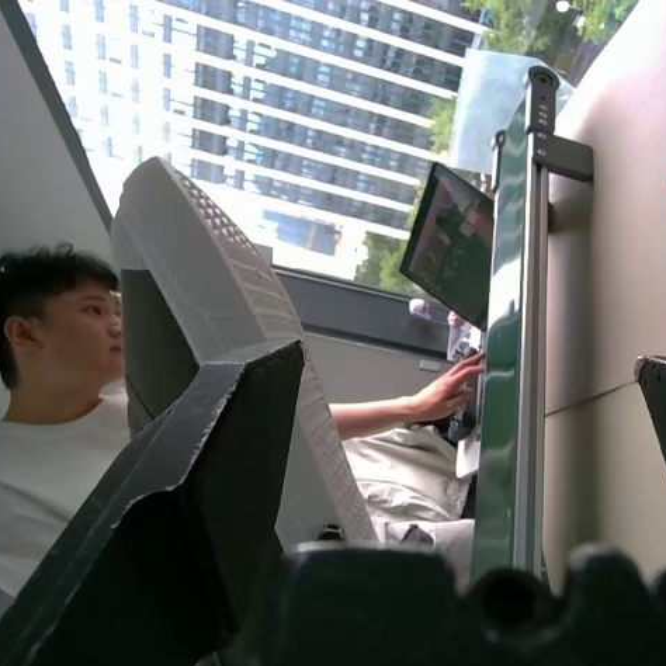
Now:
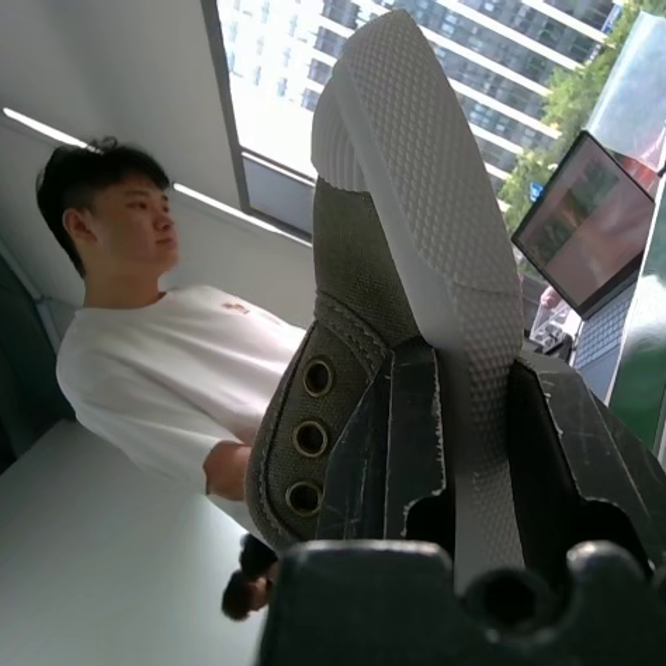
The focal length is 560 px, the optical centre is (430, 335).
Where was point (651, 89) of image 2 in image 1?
[493, 112]
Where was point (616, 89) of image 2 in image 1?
[465, 117]
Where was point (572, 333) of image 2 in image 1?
[476, 346]
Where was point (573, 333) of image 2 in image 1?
[477, 346]
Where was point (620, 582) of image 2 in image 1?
on the gripper
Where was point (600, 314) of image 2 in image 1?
hidden
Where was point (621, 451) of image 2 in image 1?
on the gripper
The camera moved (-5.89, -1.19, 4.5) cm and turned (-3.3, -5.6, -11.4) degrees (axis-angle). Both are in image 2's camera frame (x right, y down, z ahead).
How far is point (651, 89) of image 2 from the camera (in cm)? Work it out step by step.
Same point in image 1: (493, 112)
Lens distortion: small
Corrected for the turn = (493, 112) rotated by (3.3, 5.6, 11.4) degrees = (600, 92)
Shift in x = 600 − 651 = -51 px
Pixels from centre = 600 − 430 = 170 px
Depth = (focal length × move right − pixels from centre × move ahead) / shift = (560 × (-5.89) − 170 × 4.5) / (-51) = (-3298.4 − 765) / (-51) = -4063.4 / (-51) = 79.7 cm
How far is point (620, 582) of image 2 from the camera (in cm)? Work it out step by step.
Same point in image 1: it moves with the camera, so can't triangulate
Depth by eye ≈ 5.6 cm
